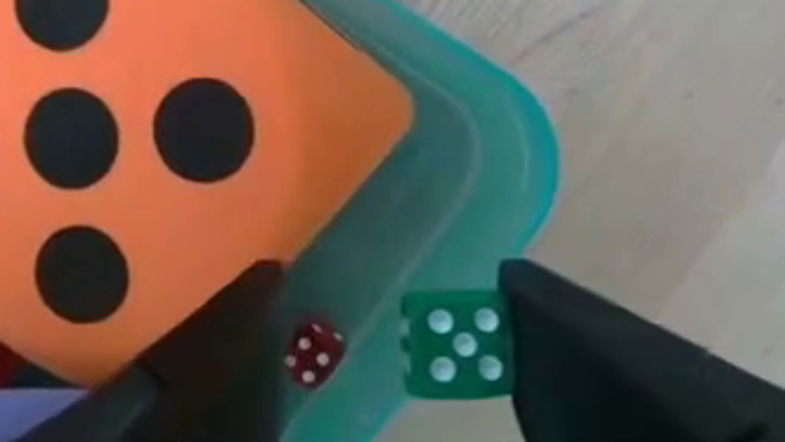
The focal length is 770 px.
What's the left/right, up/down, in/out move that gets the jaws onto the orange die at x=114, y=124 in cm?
Move the gripper 4.3 centimetres left, 1.7 centimetres up and 2.1 centimetres forward.
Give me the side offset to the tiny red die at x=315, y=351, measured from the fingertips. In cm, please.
I'd say 1.2 centimetres left.
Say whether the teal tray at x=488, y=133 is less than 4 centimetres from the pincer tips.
no
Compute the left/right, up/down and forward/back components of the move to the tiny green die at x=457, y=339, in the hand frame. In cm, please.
Head 0.8 centimetres right, 0.3 centimetres down and 1.0 centimetres back.
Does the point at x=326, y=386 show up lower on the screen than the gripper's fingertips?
Yes.
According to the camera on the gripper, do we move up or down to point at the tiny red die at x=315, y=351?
Shift down.
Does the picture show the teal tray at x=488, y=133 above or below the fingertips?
In the picture, the teal tray at x=488, y=133 is above the fingertips.
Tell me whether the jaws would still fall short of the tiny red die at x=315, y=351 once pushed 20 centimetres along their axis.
no
